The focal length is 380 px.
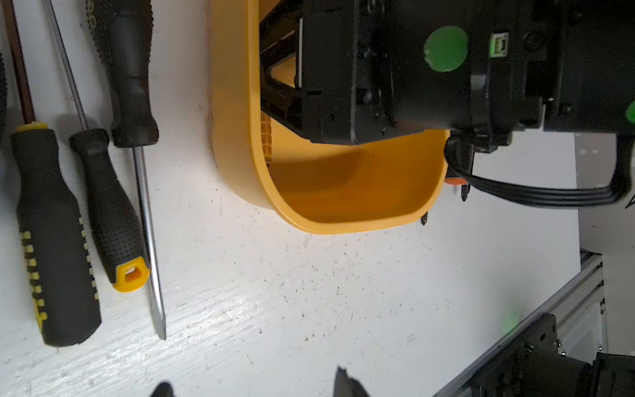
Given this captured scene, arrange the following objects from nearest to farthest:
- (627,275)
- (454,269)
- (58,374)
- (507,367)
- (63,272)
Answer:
(63,272) < (58,374) < (454,269) < (507,367) < (627,275)

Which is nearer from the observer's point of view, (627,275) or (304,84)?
(304,84)

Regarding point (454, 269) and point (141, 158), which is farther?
point (454, 269)

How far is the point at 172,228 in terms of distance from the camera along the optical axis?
0.682ft

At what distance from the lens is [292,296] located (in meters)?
0.271

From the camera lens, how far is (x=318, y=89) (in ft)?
0.496

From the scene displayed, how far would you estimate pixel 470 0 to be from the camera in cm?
14.0

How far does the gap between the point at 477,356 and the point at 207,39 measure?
415mm

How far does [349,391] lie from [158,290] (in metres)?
0.142

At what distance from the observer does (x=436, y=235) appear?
1.284ft

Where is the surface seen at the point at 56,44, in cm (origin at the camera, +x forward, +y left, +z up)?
(16.3, 12.6, 7.0)

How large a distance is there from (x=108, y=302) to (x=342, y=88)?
0.154 metres

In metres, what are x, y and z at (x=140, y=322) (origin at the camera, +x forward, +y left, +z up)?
(0.198, 0.098, -0.063)

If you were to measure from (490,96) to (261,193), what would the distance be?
0.099 m

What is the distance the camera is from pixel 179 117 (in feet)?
0.682

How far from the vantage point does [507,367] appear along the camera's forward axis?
0.477m

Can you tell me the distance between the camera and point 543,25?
0.433ft

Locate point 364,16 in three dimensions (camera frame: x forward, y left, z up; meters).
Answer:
(0.149, -0.017, 0.066)

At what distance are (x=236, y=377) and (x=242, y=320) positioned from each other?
0.034 m

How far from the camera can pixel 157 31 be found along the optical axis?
0.196 metres

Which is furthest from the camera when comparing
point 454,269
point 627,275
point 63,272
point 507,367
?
point 627,275

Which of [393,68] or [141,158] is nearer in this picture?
[393,68]

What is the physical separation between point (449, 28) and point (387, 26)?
0.024 m
